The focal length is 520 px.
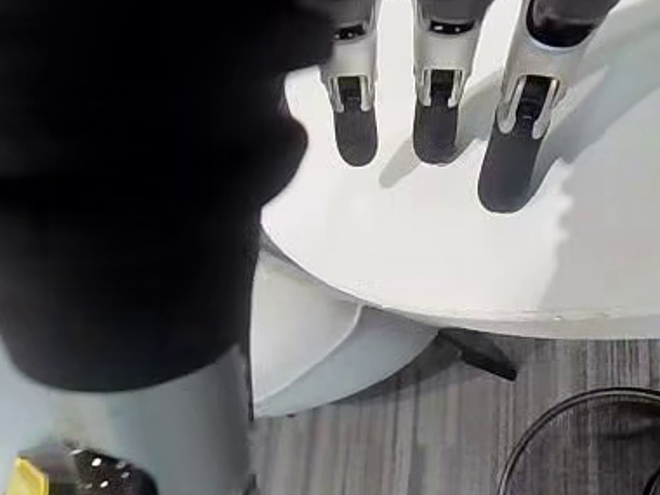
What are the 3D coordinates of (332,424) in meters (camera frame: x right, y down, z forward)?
(0.003, 0.366, 1.058)

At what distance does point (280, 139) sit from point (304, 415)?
1162mm

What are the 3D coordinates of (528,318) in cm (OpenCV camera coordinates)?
(4.8, 1.7, 12.4)

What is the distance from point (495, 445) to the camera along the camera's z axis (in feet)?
2.396

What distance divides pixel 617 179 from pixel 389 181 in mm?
73

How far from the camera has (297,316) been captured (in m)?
0.591

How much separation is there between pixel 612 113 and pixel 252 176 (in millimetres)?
106

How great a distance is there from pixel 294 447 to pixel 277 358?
60.5 cm

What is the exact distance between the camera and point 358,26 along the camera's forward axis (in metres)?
0.105

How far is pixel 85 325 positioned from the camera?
0.047 metres

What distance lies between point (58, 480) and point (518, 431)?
1.031 metres

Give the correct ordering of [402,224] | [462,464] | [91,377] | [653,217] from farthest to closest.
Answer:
[462,464] → [402,224] → [653,217] → [91,377]

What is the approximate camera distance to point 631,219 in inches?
4.39

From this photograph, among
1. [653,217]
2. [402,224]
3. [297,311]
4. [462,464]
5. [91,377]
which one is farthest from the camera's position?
[462,464]

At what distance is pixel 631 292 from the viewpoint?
0.107 metres

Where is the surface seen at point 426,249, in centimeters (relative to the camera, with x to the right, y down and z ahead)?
(2.8, 0.1, 15.5)

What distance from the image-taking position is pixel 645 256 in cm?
10.7

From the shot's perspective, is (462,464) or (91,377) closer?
(91,377)

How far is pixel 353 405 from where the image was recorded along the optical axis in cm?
102.4

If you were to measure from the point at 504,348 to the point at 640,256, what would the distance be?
2.350 ft

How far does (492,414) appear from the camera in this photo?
755mm

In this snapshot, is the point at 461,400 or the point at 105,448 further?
the point at 461,400

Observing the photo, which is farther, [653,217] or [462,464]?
[462,464]
